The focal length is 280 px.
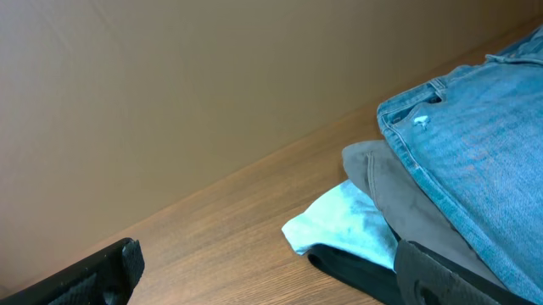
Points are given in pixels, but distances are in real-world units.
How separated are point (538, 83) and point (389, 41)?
0.28m

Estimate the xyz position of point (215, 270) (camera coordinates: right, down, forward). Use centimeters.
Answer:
(-7.7, 17.4, 40.1)

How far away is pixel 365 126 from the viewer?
0.52 metres

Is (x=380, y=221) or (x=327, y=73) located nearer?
(x=380, y=221)

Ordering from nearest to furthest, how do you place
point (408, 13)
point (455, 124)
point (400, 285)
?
point (400, 285)
point (455, 124)
point (408, 13)

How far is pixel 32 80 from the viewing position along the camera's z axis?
0.56m

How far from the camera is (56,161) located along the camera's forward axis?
2.109ft

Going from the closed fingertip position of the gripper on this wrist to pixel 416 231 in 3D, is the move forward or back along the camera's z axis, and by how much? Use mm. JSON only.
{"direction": "forward", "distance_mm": 145}

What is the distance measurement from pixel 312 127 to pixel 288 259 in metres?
0.34

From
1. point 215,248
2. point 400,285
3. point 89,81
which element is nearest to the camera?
point 400,285

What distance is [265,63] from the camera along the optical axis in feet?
1.81

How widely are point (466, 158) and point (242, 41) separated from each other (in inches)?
16.52

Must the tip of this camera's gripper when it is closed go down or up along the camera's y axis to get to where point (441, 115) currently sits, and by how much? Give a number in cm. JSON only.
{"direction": "up", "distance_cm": 8.1}

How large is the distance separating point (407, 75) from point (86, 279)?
63.3 cm

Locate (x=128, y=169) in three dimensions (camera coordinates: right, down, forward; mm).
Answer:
(-336, 44, 657)

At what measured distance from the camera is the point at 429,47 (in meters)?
0.55

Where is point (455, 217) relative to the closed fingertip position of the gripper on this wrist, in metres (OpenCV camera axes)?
(0.157, 0.020, 0.134)

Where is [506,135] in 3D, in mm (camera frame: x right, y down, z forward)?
(239, -17, 275)

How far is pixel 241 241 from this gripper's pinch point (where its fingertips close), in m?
0.35

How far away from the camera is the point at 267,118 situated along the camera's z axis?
0.61 meters

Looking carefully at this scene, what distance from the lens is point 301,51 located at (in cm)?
54.2

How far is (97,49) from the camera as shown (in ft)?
1.74

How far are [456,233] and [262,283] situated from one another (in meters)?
0.22

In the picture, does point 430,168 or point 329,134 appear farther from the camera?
point 329,134

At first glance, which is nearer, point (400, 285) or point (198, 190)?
point (400, 285)

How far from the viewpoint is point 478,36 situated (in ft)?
1.77

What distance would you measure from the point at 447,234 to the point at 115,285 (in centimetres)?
24.6
